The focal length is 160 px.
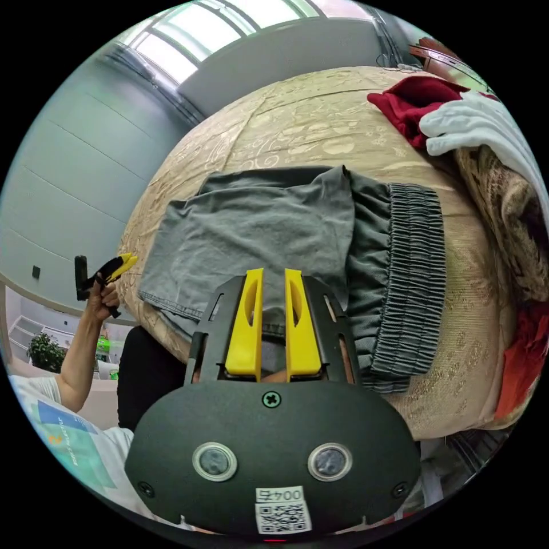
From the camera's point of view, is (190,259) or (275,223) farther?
(190,259)

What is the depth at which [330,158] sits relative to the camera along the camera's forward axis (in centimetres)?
23.5

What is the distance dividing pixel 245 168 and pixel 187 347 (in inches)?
16.52

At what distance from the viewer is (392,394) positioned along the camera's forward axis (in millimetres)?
112

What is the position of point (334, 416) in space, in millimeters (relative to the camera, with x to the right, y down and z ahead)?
(20, 46, 39)

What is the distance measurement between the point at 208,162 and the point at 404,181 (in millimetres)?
575

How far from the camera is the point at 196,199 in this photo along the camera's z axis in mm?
329

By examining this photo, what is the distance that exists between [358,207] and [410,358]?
163mm

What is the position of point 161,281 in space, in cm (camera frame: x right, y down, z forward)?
(-28.2, 0.5, 33.3)

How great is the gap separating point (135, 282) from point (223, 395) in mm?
647

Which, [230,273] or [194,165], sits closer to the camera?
[230,273]

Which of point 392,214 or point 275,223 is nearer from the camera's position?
point 392,214

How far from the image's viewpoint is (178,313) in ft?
0.833

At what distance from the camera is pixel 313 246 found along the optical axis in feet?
0.575

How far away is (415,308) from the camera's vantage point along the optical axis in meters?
0.108

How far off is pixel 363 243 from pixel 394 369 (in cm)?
12.6

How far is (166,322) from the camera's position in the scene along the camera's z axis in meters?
0.290

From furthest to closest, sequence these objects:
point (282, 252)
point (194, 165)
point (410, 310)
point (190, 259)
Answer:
point (194, 165) > point (190, 259) > point (282, 252) > point (410, 310)

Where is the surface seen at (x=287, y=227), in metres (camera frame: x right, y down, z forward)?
(0.016, -0.069, 0.209)

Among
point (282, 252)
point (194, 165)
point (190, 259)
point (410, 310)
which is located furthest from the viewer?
point (194, 165)

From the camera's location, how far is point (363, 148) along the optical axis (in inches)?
8.20

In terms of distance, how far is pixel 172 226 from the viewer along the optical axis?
37.6 cm

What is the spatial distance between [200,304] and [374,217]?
0.267 m
